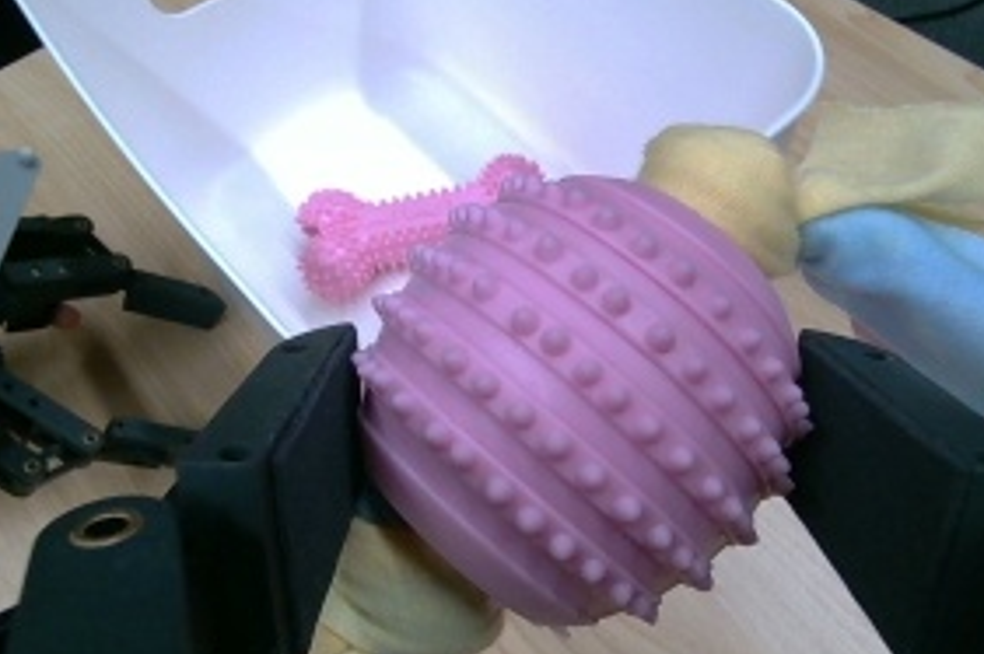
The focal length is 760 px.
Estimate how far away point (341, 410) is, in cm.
8.6
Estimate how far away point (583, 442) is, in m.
0.08
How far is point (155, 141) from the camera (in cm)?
35.2
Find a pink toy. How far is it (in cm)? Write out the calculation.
Pixel: (583, 417)
Opposite edges: (434, 545), (733, 246)
Size in the image = √((733 − 434)² + (545 − 246)²) = 423 px
Physical size ≈ 4.8 cm
Distance from the camera = focal length × physical size ÷ size in the image = 760 × 4.8 ÷ 423 = 8.6 cm
